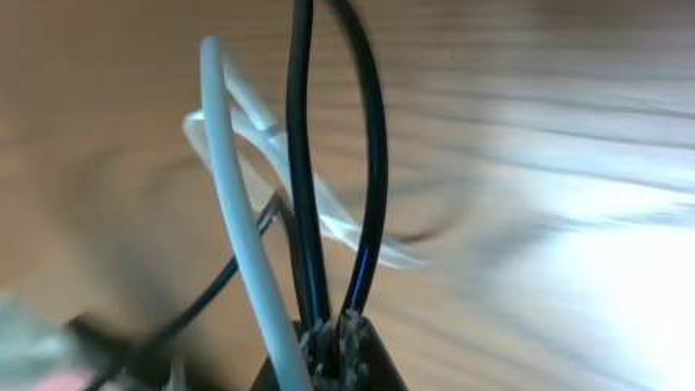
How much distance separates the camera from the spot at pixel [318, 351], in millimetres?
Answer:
80 mm
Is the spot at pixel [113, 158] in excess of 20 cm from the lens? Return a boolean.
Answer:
true
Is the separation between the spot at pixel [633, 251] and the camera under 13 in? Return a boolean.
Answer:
true
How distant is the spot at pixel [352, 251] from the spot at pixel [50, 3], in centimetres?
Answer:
27.2 cm
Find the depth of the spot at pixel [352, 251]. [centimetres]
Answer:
23.4 cm
